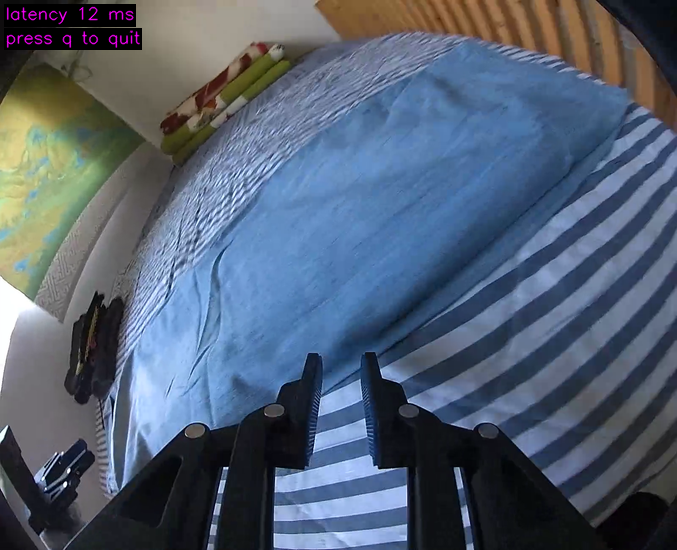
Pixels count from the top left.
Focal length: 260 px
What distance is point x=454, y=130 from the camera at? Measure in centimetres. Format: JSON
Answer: {"estimate_cm": 15.7}
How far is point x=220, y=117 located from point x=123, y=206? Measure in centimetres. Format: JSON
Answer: {"estimate_cm": 63.6}
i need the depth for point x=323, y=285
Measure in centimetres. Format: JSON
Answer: {"estimate_cm": 17.0}
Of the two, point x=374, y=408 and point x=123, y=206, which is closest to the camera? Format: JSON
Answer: {"estimate": "point x=374, y=408"}
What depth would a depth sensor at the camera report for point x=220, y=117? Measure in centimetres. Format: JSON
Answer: {"estimate_cm": 98.2}
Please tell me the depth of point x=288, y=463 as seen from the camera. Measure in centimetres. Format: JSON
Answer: {"estimate_cm": 6.2}
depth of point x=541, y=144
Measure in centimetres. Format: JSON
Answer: {"estimate_cm": 11.6}
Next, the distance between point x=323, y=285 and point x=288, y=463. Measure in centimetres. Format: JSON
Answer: {"estimate_cm": 12.1}
